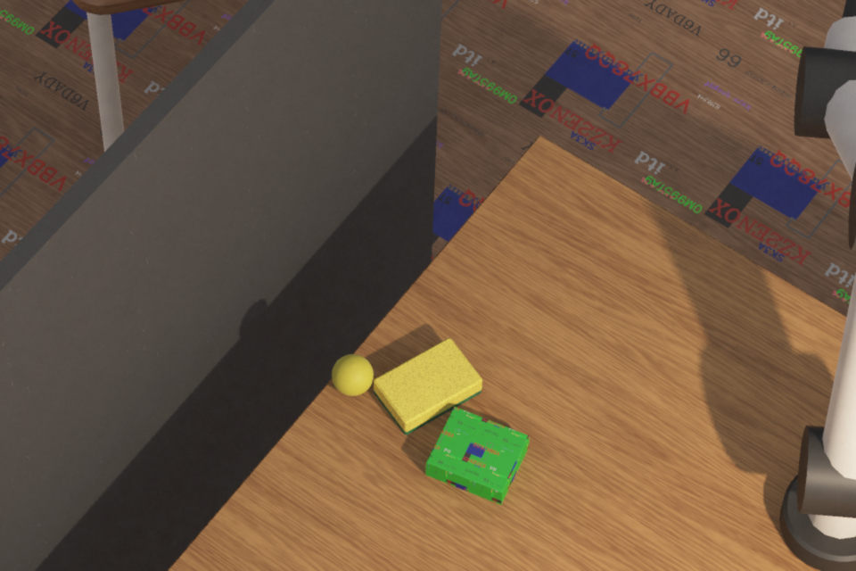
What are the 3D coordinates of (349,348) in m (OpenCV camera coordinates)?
(-0.094, 0.075, 3.516)

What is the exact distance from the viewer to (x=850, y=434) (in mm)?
2797

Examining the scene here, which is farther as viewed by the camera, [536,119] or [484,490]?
[536,119]

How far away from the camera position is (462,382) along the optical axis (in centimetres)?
302.0

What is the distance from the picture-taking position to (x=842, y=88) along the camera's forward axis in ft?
9.021

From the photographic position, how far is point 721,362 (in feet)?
10.072

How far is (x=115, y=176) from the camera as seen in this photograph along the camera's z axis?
2688mm

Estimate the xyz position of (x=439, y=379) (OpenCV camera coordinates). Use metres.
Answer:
(0.011, 0.096, 3.021)

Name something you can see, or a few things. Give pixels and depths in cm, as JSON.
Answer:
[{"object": "ball", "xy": [352, 375], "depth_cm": 300.6}, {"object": "box", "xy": [477, 455], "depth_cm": 297.4}]

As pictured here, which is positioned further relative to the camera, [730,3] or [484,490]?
[730,3]

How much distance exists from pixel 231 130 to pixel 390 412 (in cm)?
35.6

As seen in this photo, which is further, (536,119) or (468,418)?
(536,119)

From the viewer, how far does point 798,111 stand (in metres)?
2.792

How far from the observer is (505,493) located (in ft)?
9.753

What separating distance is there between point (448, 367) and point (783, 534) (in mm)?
381

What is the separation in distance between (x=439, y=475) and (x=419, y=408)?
7.4 centimetres

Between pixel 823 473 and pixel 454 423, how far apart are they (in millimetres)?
389

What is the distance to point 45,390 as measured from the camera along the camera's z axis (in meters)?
2.811
